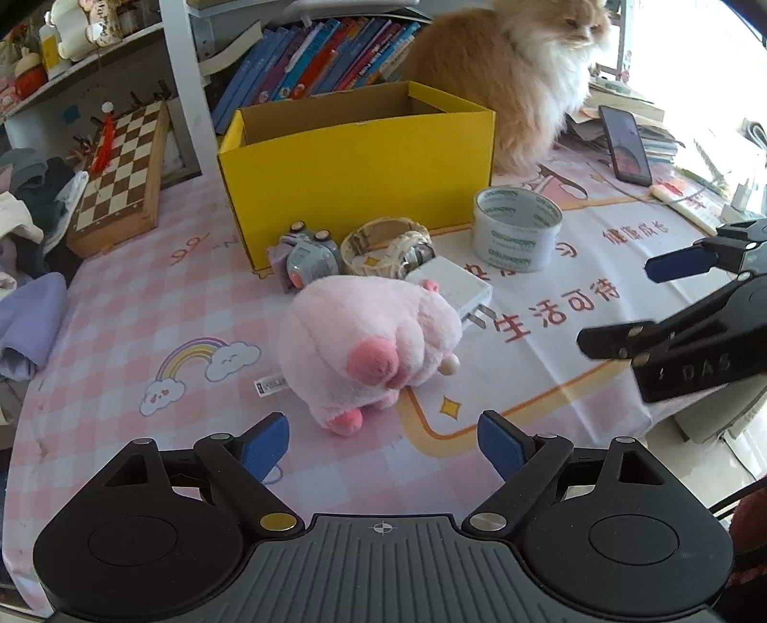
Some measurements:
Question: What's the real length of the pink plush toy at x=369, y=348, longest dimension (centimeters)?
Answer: around 9.9 cm

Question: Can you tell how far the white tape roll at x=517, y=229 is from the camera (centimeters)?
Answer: around 26.6 cm

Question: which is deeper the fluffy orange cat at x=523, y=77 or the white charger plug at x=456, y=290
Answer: the fluffy orange cat

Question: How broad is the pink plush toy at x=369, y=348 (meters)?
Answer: around 0.069 m

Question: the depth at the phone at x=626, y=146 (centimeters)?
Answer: around 44.4 cm

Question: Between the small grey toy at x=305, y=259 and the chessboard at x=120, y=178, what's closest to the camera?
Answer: the small grey toy

